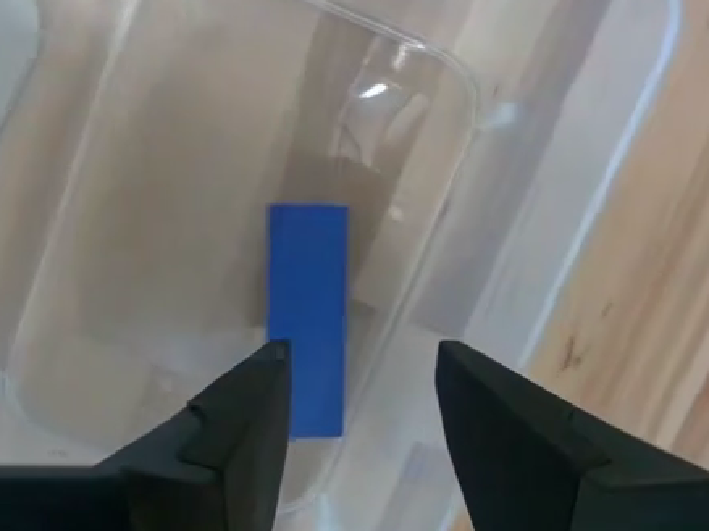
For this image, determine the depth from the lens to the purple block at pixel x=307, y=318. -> 16.4 cm
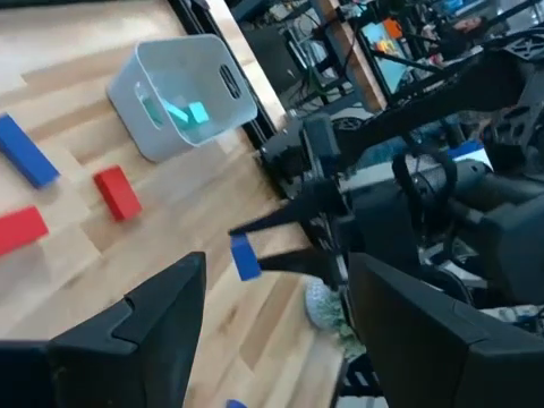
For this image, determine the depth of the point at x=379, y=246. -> 30.4 cm
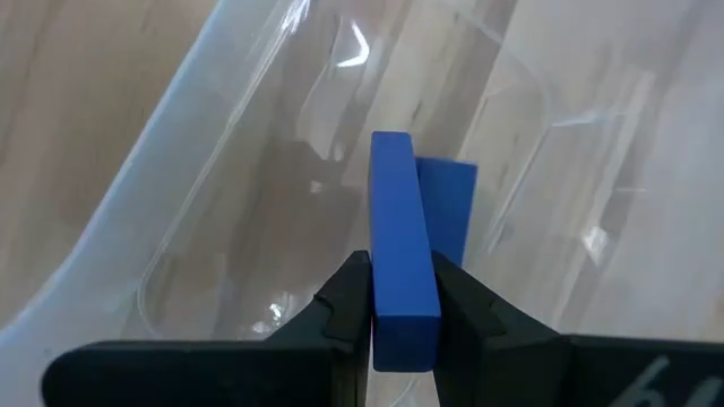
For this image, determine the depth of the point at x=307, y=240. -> 15.0 cm
